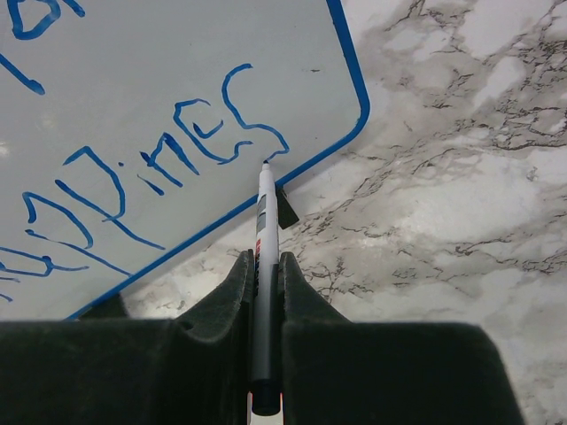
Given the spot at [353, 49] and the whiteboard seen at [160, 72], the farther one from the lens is the spot at [353, 49].
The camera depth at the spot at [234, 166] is 20.5 centimetres.
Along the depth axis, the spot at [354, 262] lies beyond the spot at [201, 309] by 13.3 centimetres.
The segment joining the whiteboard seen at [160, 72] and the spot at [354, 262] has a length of 15.2 centimetres.
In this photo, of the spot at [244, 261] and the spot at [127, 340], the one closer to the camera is the spot at [127, 340].
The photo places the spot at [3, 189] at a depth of 15.6 centimetres.
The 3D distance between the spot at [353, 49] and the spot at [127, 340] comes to 18.8 centimetres.
